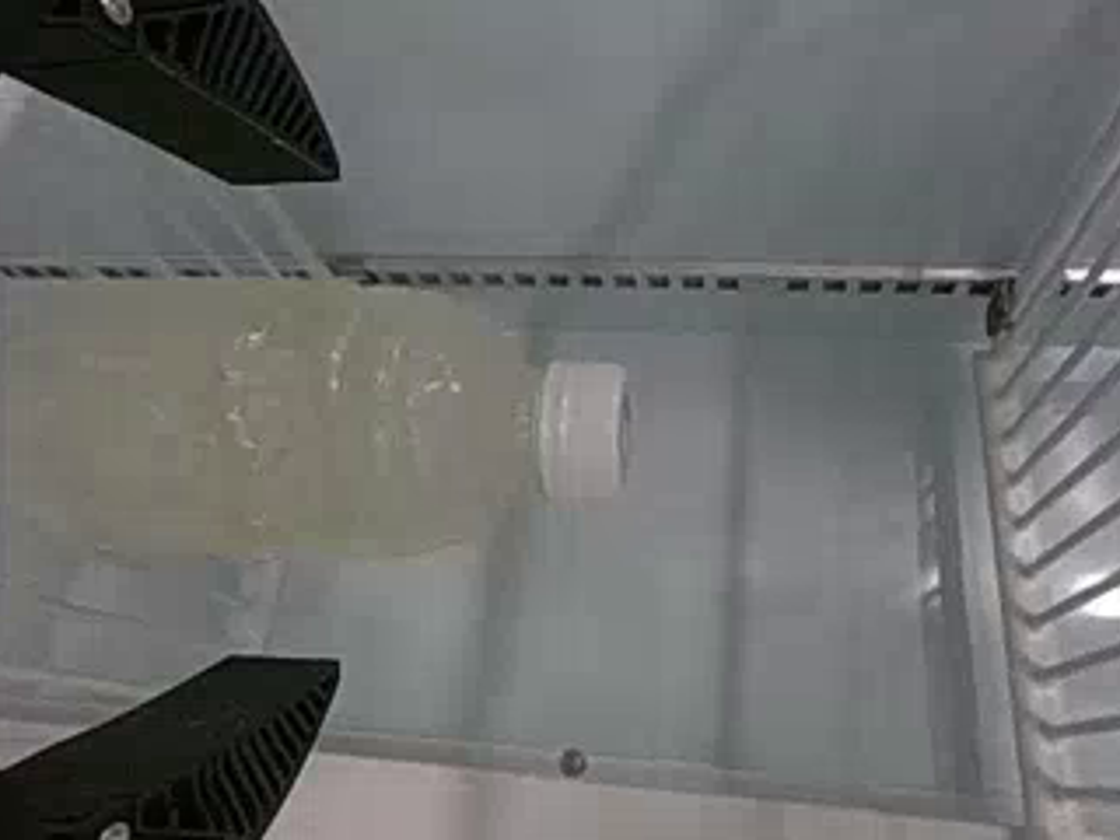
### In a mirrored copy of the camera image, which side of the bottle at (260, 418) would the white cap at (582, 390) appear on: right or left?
left

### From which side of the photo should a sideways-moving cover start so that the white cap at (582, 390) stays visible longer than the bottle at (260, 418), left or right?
left

